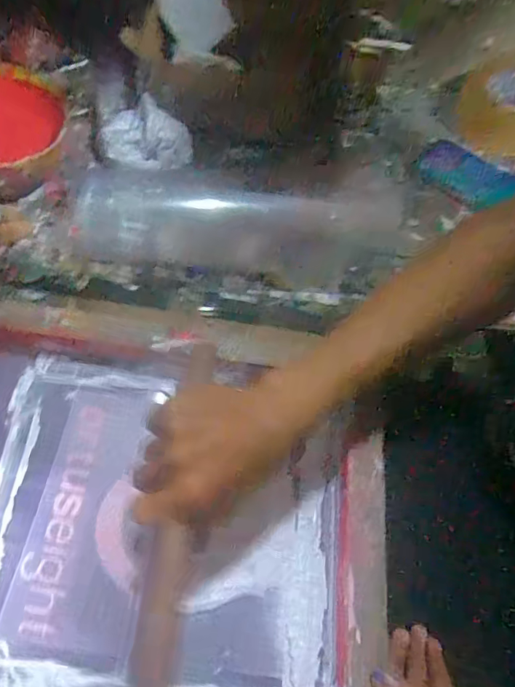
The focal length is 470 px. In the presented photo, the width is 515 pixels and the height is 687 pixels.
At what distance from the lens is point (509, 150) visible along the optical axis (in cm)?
74.7

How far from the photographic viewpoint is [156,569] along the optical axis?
376 mm

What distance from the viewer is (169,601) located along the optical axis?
1.202 ft

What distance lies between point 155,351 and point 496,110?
0.578m

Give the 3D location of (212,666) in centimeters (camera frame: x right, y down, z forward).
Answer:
(-3.8, 25.7, 34.6)

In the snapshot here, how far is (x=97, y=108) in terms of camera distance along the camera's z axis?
65.0 cm

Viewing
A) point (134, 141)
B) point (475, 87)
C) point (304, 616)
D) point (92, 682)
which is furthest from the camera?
point (475, 87)

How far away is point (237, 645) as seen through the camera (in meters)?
0.358

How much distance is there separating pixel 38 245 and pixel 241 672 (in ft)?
1.609

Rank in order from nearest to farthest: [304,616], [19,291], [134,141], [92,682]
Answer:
[92,682] < [304,616] < [19,291] < [134,141]

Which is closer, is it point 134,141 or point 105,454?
point 105,454

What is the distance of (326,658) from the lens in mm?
364

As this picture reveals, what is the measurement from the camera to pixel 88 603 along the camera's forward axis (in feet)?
1.161

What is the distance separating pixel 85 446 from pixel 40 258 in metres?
0.243

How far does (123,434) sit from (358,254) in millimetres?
330

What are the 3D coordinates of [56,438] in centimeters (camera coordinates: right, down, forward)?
(-19.8, 9.4, 42.4)

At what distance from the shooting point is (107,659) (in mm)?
336

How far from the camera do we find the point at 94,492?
40.2cm

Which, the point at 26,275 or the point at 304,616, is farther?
the point at 26,275

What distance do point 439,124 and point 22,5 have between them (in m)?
0.544

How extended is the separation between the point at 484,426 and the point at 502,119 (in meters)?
0.499

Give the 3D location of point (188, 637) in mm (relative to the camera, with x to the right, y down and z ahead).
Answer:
(-58, 240, 355)
